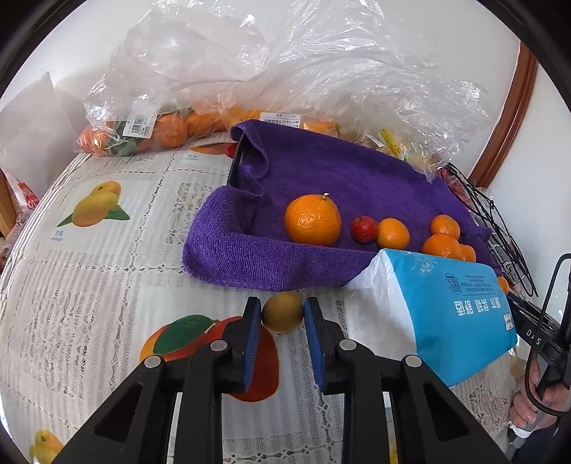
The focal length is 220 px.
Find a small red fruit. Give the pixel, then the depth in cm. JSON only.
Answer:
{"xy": [364, 229], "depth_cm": 17.7}

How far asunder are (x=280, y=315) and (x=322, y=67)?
0.867ft

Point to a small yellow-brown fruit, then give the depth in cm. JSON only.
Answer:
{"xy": [283, 311], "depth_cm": 11.0}

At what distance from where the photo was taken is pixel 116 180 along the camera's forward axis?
179 millimetres

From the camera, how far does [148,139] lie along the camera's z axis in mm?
196

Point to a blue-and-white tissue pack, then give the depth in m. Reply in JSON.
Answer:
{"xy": [439, 303], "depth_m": 0.090}

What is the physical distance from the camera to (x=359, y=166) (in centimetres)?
28.8

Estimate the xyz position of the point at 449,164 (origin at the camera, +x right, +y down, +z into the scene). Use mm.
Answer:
(355, -178, 340)

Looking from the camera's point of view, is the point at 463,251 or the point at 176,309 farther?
the point at 463,251

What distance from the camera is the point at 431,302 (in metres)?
0.090

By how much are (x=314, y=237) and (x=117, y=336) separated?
0.478 ft

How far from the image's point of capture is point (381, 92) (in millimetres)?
216

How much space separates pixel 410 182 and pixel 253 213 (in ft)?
0.916

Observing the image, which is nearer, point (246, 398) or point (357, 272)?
point (246, 398)

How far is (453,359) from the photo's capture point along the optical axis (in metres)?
0.072

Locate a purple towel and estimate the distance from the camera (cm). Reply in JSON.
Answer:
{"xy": [321, 171], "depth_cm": 25.9}

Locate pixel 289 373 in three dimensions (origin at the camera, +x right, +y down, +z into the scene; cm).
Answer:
(0.5, 7.3, 11.3)

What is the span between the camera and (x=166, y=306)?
120 mm

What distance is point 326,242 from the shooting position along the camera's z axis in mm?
152

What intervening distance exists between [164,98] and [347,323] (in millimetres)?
268

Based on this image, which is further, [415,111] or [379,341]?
[415,111]
